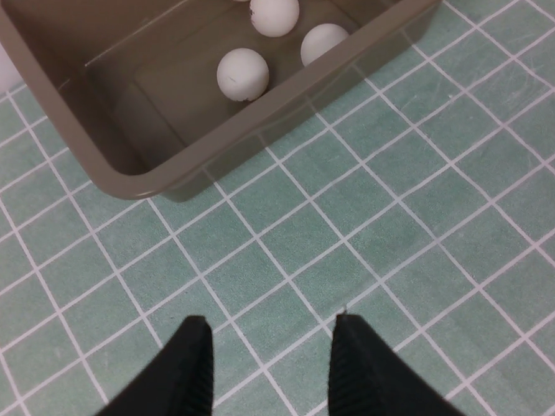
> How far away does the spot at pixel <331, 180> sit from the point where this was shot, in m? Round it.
Close to 0.41m.
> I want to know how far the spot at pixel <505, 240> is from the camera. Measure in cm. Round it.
It's roughly 38cm from the lens.
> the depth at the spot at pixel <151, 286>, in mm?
The spot at pixel <151, 286> sits about 394mm away.
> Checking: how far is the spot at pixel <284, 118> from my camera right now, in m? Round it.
I'd estimate 0.40m.
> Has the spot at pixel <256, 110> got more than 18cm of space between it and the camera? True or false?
true
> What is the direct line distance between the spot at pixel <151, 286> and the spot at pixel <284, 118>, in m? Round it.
approx 0.15m
